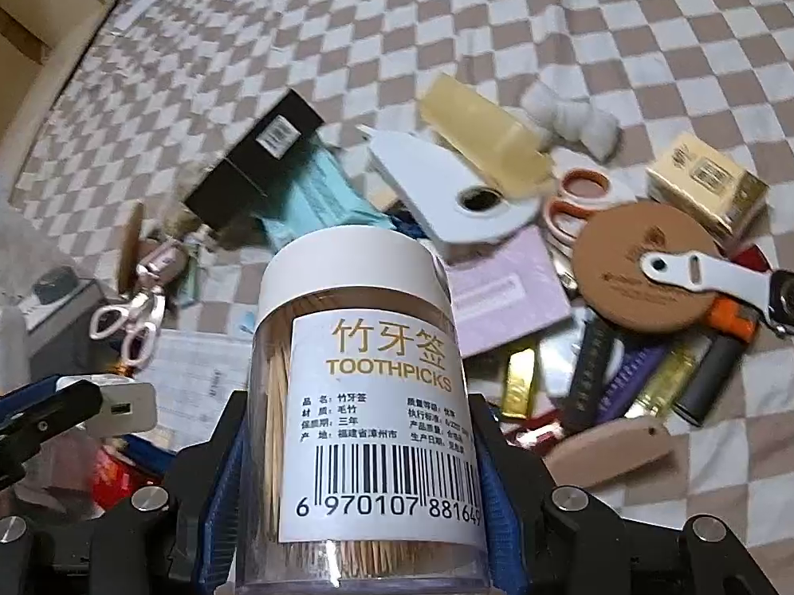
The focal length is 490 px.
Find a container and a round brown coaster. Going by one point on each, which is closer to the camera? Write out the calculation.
Container: at (361, 503), depth ≈ 7.7 cm
Round brown coaster: at (614, 240), depth ≈ 26.6 cm
Comparison: 7.7 < 26.6
Closer to the camera: container
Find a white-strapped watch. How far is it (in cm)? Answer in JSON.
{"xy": [773, 291], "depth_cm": 21.5}
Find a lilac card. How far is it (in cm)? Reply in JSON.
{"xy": [507, 295], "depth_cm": 28.2}
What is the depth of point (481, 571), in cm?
7.7
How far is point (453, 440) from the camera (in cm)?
9.0
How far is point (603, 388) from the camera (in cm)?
24.3
